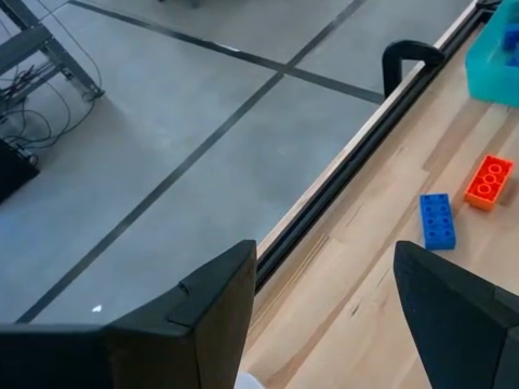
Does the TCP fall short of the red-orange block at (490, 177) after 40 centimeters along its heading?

No.

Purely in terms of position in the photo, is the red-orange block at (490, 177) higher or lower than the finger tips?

Higher.

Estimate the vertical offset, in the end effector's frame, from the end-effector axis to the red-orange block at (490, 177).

2.4 inches down.

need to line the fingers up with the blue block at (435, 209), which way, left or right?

Right.

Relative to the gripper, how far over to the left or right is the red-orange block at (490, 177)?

8.2 inches right.

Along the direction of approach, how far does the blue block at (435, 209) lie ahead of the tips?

About 10.7 inches.

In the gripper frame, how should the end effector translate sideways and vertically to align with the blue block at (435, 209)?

5.6 inches right; 3.6 inches down.

